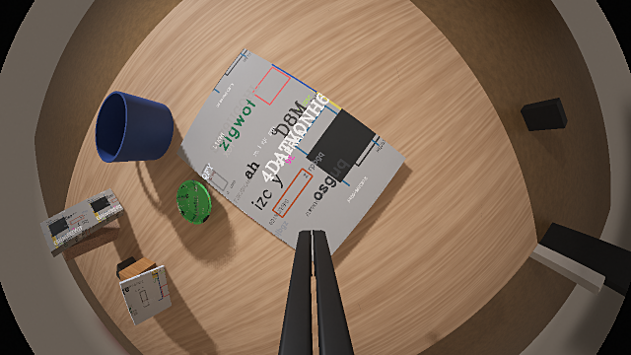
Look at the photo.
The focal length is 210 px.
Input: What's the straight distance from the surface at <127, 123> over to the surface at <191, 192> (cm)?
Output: about 13 cm
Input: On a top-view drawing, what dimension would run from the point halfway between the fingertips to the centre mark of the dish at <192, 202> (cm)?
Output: about 17 cm
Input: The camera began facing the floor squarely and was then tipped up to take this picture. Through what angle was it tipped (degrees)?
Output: about 6°
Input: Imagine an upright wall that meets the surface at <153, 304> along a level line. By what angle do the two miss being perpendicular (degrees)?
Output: about 75°
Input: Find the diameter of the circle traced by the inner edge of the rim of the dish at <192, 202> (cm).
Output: about 5 cm
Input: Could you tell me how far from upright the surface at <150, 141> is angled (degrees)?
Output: about 0°
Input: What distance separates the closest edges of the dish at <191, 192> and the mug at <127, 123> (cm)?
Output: about 6 cm
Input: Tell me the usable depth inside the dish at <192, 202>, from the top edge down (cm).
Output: about 1 cm
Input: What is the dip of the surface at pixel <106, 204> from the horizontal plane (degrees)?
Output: about 74°
